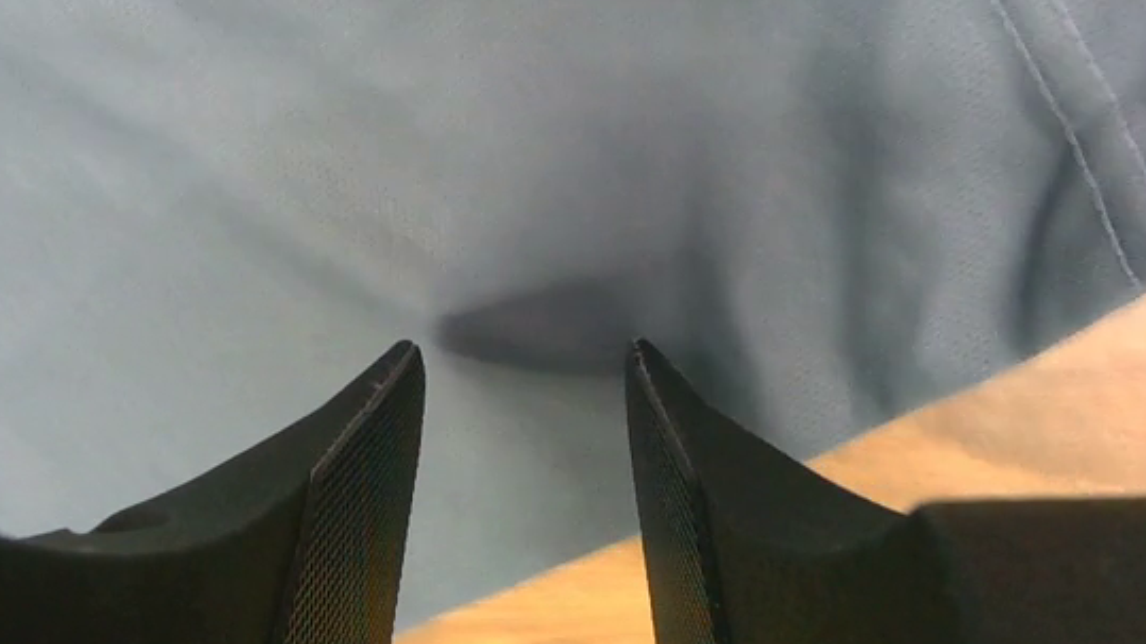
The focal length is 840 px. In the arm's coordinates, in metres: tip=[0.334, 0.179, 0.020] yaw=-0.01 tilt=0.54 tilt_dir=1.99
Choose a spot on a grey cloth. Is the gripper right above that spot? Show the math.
Grey cloth: at (783, 56)
Spot straight below the gripper: (530, 344)
Gap right in the picture: about 0.041 m
Gap up in the picture: about 0.054 m
Picture right, in the arm's axes = (cos(yaw), sin(yaw)) = (cos(-0.01), sin(-0.01)) = (1.000, -0.010)
Picture up, in the arm's axes = (-sin(yaw), cos(yaw)) = (0.010, 1.000)
Move = gap right * picture right + gap up * picture up = 0.041 * (1.000, -0.010) + 0.054 * (0.010, 1.000) = (0.042, 0.054) m
New position = tip + move = (0.334, 0.179) + (0.042, 0.054) = (0.376, 0.233) m
Length of the move = sqrt(0.042^2 + 0.054^2) = 0.068 m
Lined up (within 0.02 m)? 0.068 >= 0.02, so no
